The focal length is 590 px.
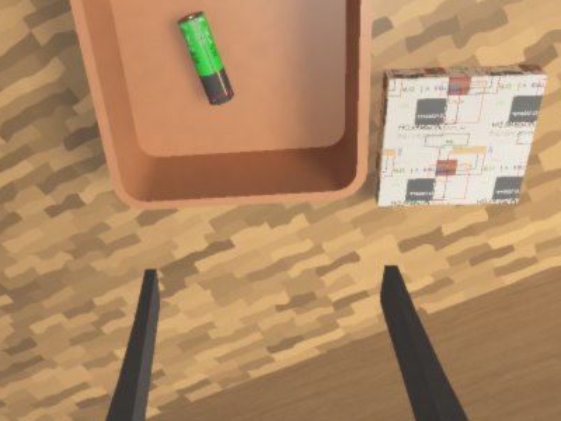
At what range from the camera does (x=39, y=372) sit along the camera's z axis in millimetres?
662

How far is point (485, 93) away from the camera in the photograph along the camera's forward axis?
46.1cm

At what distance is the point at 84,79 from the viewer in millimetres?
463

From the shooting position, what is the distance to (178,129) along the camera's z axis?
1.607 ft

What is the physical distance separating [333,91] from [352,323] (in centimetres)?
26.5

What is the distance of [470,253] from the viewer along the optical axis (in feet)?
1.908

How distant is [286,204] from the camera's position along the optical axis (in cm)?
54.1

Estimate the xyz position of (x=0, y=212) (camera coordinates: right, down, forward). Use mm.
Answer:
(-261, 2, 536)

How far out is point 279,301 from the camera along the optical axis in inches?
24.01

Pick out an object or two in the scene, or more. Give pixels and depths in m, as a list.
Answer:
- box (456, 134): 0.481 m
- bin (261, 31): 0.444 m
- battery (206, 58): 0.433 m

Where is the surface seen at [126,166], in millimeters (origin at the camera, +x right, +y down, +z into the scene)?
(-121, -35, 455)

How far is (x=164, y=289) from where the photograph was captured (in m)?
0.597
